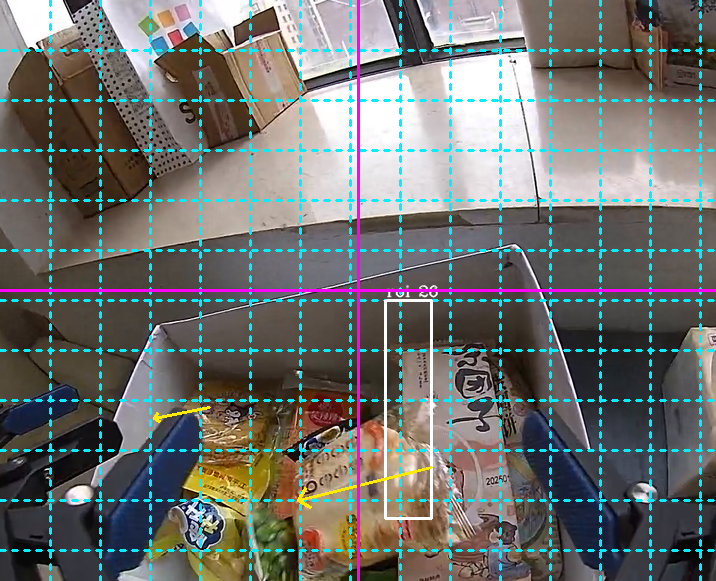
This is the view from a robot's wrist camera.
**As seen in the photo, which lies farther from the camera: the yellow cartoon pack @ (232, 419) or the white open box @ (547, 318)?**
the yellow cartoon pack

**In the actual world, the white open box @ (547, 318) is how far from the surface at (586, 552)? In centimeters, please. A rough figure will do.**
14 cm

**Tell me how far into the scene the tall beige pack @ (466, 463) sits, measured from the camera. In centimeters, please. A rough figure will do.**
18 cm

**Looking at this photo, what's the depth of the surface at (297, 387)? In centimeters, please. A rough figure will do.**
30 cm

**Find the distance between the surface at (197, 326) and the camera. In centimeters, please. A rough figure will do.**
29 cm

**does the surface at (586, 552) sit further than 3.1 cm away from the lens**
yes

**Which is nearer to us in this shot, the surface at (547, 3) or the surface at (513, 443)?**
the surface at (513, 443)

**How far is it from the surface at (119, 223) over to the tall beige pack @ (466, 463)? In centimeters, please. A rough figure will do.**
63 cm

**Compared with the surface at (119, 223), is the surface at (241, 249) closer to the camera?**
yes

